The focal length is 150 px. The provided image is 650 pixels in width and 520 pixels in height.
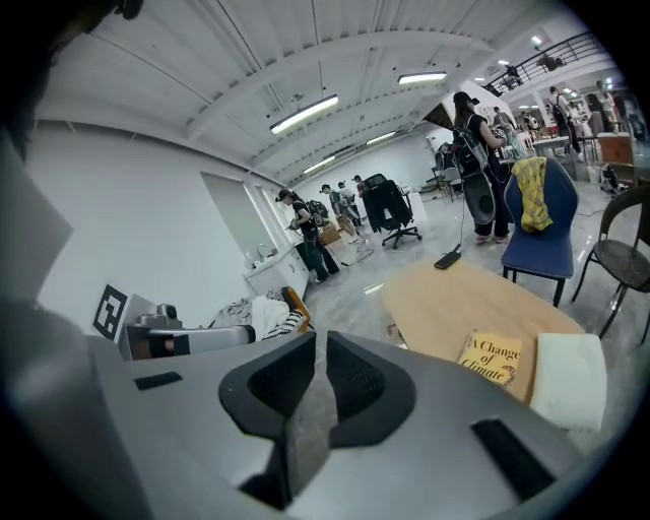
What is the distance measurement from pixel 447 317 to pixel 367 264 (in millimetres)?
1783

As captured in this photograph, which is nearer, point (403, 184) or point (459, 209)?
point (459, 209)

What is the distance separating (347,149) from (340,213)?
255.1 centimetres

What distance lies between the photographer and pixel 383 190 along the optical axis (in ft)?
6.126

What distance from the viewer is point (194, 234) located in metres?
1.251

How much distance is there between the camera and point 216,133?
1.612 meters

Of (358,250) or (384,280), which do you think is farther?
(358,250)

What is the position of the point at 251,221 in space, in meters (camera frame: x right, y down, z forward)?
(-1.373, -0.668, 2.677)

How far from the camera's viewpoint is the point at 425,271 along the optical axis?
741 millimetres

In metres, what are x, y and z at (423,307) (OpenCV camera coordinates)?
(0.408, 0.206, 0.555)

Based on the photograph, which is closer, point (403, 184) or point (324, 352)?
point (324, 352)

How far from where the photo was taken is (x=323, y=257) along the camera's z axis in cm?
247.2

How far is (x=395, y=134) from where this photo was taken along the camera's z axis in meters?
3.974

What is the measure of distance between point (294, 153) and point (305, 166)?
0.843 metres

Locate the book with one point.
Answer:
(493, 359)

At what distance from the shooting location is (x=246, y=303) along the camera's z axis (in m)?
1.254

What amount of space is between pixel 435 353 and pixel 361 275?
1.650m

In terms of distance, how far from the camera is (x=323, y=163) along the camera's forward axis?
4.441m
